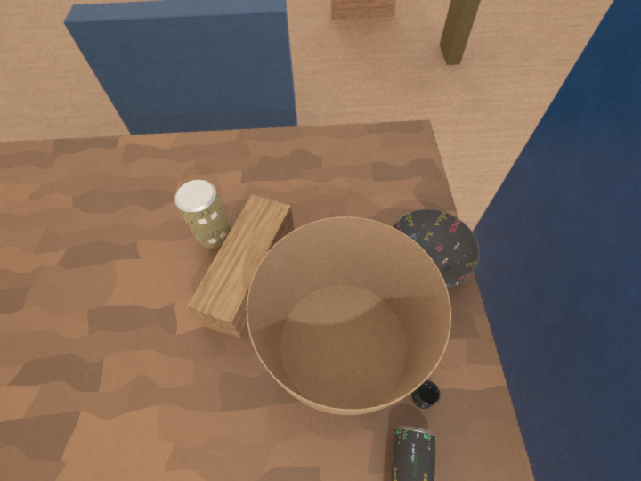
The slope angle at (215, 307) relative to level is 0°.
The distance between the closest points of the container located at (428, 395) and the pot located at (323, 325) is 0.7 inches.
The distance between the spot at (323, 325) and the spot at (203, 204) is 10.7 inches.
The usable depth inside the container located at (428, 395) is 1.4 inches.
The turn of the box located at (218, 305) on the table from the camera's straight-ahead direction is 22°.
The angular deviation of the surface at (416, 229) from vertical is 37°.
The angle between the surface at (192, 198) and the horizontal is 0°.
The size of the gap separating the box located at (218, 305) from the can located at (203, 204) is 1.3 inches.
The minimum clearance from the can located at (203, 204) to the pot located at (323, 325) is 6.4 inches.
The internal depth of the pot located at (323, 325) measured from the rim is 7.0 inches.
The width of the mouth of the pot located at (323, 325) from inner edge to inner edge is 9.3 inches.
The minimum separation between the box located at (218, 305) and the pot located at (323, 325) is 1.6 inches.
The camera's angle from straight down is 31°.
